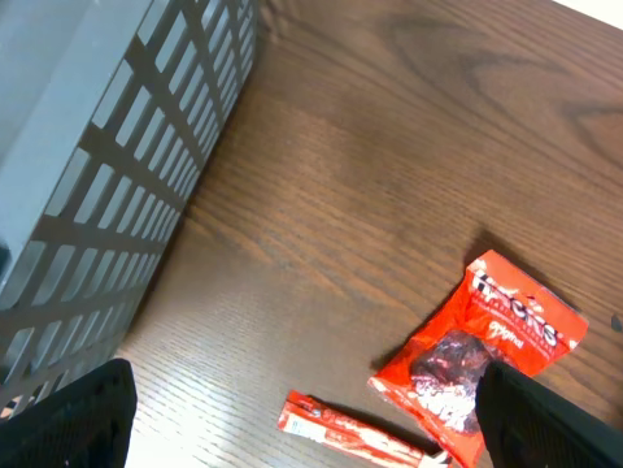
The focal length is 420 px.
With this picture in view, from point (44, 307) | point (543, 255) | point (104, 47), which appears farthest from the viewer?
point (543, 255)

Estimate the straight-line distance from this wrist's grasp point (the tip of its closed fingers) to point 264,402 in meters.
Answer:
0.296

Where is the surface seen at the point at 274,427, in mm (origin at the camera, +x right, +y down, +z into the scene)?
(-32, 167, 364)

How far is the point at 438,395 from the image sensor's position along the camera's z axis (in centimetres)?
34.5

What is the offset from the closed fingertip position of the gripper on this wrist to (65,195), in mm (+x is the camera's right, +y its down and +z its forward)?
(-86, -48, 54)

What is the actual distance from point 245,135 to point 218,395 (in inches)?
9.23

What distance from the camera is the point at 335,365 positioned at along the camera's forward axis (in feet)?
1.220

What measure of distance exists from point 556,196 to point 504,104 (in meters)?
0.100

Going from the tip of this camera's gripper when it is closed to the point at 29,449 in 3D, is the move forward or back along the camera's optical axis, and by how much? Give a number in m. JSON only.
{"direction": "back", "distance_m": 0.033}

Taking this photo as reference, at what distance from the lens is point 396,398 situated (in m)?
0.352

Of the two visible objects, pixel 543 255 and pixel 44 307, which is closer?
pixel 44 307

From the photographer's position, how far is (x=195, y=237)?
37.9 cm

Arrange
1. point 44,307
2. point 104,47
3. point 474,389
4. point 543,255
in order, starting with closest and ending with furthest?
point 104,47, point 44,307, point 474,389, point 543,255

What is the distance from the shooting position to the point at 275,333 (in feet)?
1.223

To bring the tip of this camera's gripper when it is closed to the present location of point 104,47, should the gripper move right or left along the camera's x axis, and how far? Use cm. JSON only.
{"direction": "left", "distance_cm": 5.8}

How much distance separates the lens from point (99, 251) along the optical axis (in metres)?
0.201

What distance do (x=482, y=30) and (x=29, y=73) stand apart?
1.409 feet

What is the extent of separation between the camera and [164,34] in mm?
169

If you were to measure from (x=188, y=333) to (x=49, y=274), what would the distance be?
21.8cm

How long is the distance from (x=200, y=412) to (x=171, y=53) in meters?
0.297

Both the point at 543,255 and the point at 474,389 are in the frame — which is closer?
the point at 474,389

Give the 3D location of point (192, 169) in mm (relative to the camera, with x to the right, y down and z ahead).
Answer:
(-88, -47, 309)

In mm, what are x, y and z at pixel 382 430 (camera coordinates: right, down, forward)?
(60, 167, 358)

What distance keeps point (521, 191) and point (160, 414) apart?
1.257 ft

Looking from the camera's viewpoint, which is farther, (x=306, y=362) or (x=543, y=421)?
(x=306, y=362)

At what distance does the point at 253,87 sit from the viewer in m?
0.397

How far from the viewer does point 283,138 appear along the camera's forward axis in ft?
1.289
